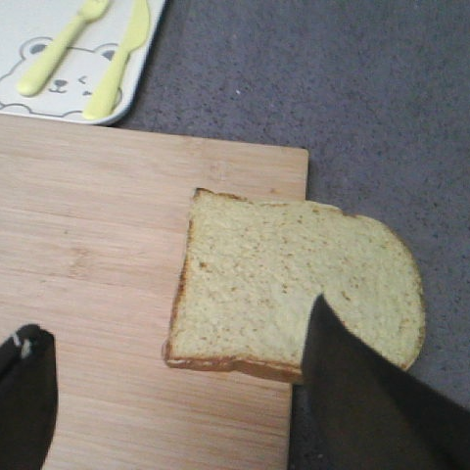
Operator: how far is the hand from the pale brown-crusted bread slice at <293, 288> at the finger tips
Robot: 18.5 cm
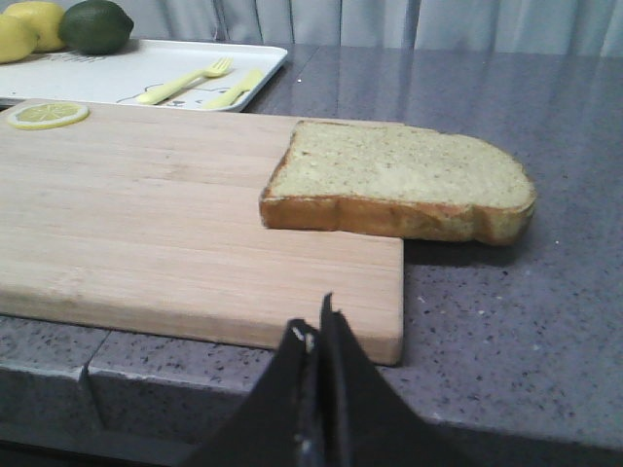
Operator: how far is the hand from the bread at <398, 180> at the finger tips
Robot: 16.0 cm
